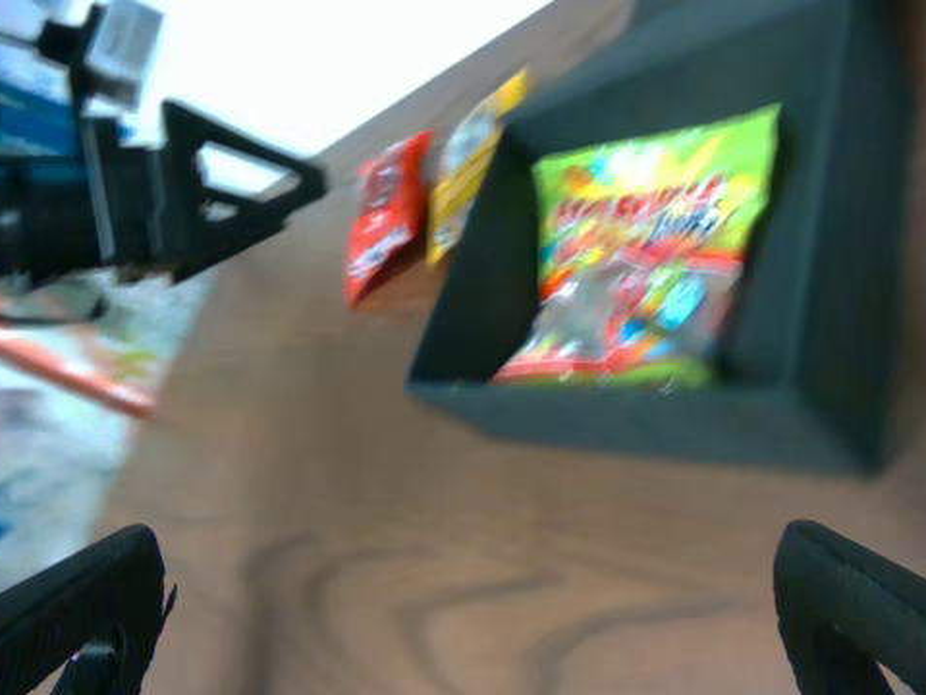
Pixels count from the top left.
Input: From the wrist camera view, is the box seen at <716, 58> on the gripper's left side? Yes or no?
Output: no
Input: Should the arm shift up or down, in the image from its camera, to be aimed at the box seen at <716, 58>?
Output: up
